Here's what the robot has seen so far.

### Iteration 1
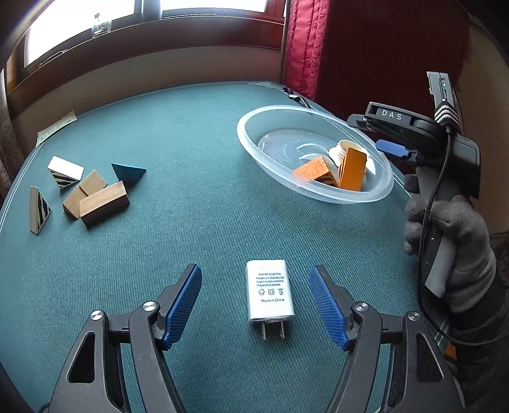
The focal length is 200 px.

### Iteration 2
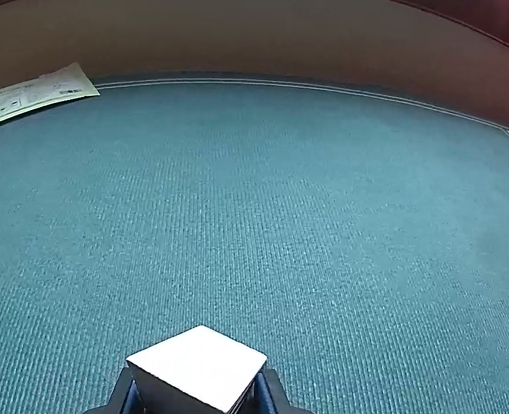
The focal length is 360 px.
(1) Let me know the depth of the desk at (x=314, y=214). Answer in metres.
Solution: 0.206
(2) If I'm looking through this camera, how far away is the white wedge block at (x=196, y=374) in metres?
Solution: 0.089
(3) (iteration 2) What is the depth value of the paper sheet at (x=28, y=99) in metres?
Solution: 0.306
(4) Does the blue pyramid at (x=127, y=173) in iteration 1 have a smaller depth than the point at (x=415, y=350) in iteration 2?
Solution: No.
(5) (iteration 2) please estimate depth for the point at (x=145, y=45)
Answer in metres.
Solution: 0.403
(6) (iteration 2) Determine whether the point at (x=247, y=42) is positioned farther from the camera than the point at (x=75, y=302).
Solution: Yes.
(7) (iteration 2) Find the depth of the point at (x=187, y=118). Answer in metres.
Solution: 0.289
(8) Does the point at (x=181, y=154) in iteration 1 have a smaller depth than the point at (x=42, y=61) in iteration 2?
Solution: Yes.
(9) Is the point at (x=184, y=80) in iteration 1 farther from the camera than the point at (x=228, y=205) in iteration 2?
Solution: Yes.
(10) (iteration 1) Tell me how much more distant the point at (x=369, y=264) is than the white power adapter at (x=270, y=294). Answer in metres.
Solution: 0.044
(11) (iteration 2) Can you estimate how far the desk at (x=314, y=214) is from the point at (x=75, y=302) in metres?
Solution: 0.135
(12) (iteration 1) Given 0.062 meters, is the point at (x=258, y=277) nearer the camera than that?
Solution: No.
